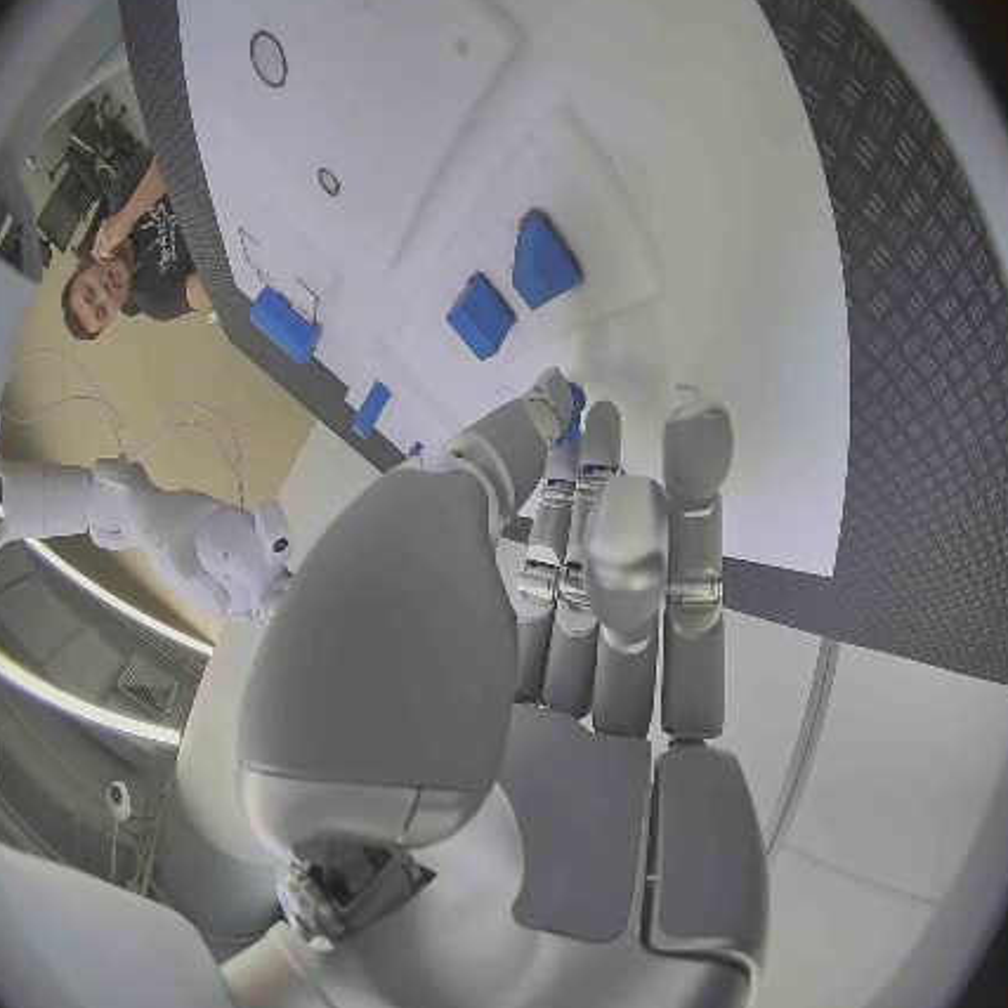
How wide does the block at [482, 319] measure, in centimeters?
2.0 cm
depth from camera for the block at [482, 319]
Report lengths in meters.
0.110 m
